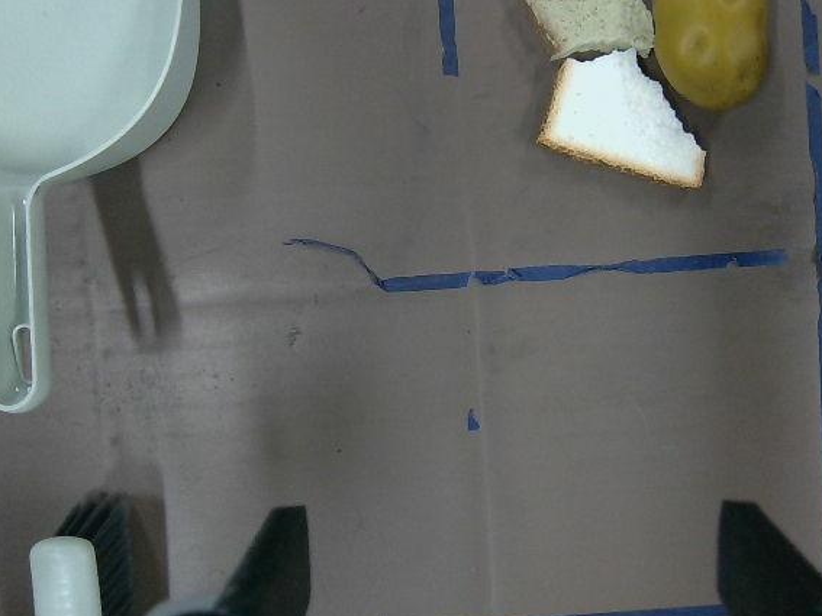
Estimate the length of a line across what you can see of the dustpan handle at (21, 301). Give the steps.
Physical span ≈ 12.4 cm
Endpoints: (21, 190), (21, 410)
Span in pixels = 410 - 190 = 220 px
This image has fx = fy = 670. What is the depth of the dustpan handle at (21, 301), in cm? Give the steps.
Distance = focal length × physical span / span in pixels = 670 × 12.4 / 220 = 37.8 cm
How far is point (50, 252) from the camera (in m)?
0.45
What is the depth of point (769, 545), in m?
0.12
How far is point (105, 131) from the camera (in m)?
0.44
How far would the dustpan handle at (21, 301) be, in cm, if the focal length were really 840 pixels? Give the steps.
Distance = focal length × physical span / span in pixels = 840 × 12.4 / 220 = 47.3 cm
